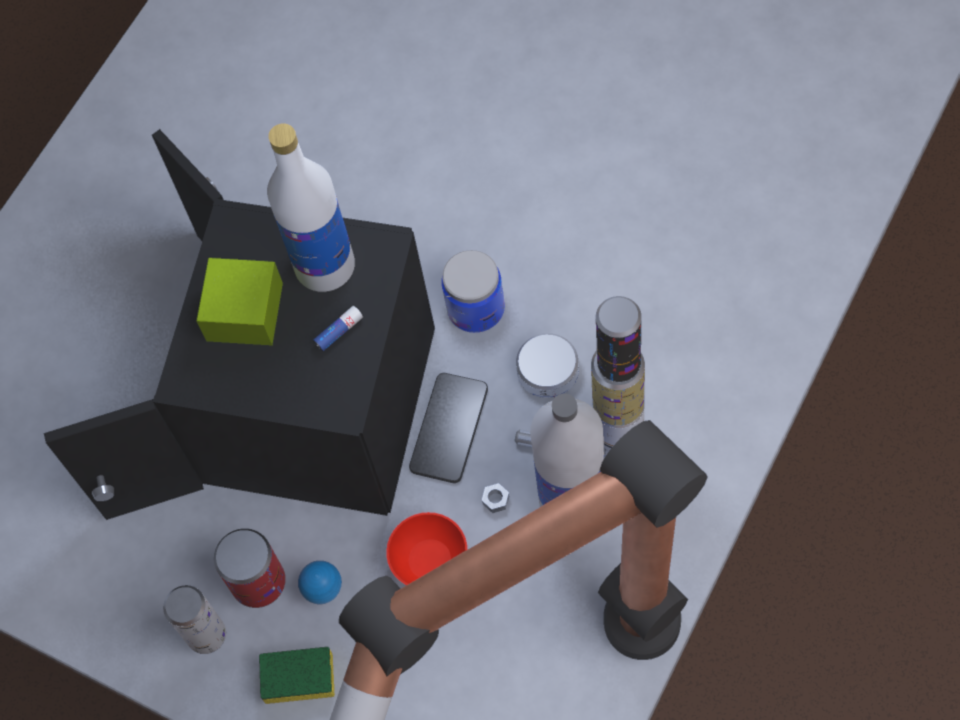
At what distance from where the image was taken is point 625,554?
6.519 ft

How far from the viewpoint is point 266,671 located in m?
2.25

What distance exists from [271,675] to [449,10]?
1057mm

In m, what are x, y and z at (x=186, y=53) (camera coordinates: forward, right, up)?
(2.697, -0.447, 0.467)

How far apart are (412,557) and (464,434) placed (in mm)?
184

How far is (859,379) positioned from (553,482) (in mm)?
1178

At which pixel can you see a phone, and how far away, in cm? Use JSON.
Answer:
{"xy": [448, 428], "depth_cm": 239.4}

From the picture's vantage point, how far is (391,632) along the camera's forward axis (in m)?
1.88

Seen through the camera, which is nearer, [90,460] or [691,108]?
[90,460]

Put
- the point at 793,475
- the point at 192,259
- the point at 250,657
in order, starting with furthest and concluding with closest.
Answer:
the point at 793,475
the point at 192,259
the point at 250,657

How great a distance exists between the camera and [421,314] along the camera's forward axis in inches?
92.66

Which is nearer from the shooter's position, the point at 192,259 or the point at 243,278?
the point at 243,278

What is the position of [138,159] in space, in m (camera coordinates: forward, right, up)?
(2.623, -0.506, 0.297)

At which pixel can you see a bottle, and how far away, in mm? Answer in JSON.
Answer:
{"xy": [308, 215], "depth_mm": 2023}

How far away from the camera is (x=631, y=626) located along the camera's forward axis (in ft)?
7.04

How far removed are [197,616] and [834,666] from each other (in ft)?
4.11

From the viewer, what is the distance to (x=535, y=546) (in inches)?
71.93

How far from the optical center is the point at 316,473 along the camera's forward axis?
7.412 ft

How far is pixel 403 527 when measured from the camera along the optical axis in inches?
91.11
